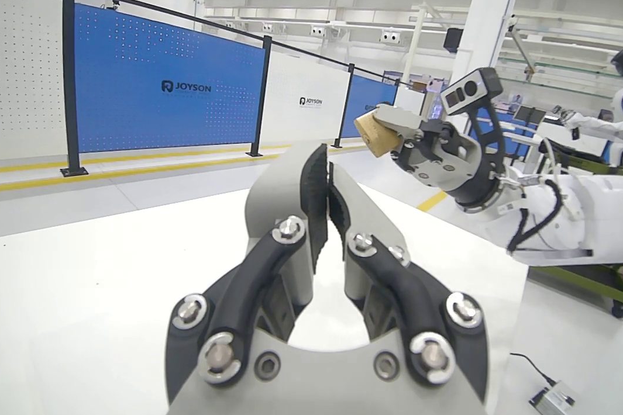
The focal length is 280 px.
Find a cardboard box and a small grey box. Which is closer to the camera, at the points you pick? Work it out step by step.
Cardboard box: pixel (377, 134), depth ≈ 28.1 cm
Small grey box: pixel (553, 405), depth ≈ 85.3 cm
Compare the depths: 28.1 < 85.3
Closer to the camera: cardboard box
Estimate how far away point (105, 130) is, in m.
1.810
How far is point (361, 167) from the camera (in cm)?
325.1
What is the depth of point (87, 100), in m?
1.680
